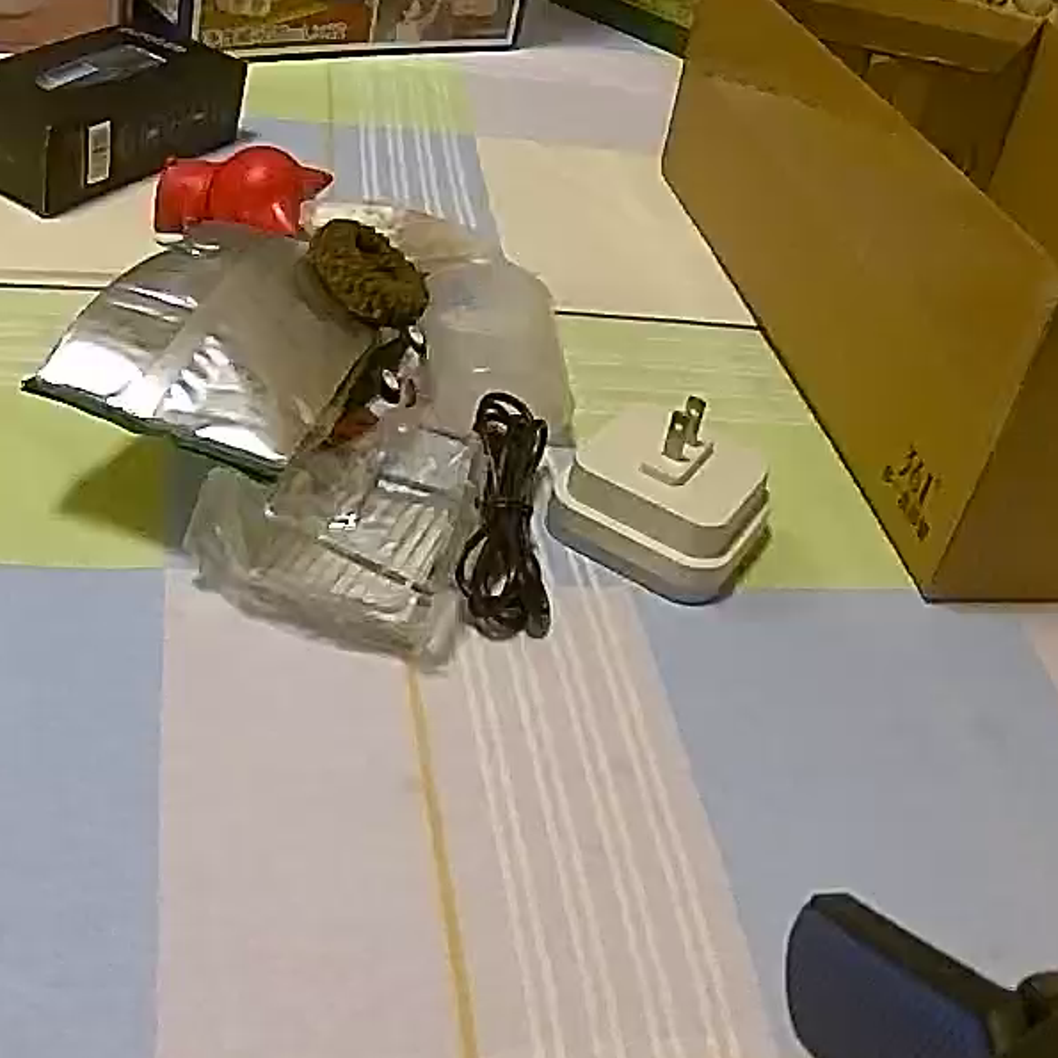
**Question:** which way does the black carton at (91, 111) move in the image to get to the silver foil pouch, up or down?
**Answer:** down

**Question:** Find the silver foil pouch in the image. Is the white plug adapter to the right or left of it?
**Answer:** right

**Question:** quick one: in the image, would the white plug adapter go down or up to get to the black carton at (91, 111)?
**Answer:** up

**Question:** Getting the black carton at (91, 111) to the white plug adapter means moving it which way on screen, right or left?
**Answer:** right

**Question:** Is the white plug adapter more than 6.9 inches wide from edge to edge?
**Answer:** no

